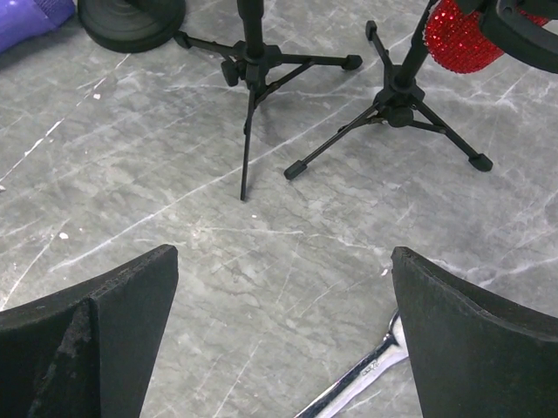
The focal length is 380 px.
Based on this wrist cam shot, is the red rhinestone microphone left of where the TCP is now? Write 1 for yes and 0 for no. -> 0
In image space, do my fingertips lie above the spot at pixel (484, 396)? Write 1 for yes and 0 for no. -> 1
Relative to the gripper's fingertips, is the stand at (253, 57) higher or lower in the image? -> higher
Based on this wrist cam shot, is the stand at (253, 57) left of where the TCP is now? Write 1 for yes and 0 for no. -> 1
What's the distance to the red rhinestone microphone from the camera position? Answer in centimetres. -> 17.8
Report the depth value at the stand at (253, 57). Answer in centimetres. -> 31.1
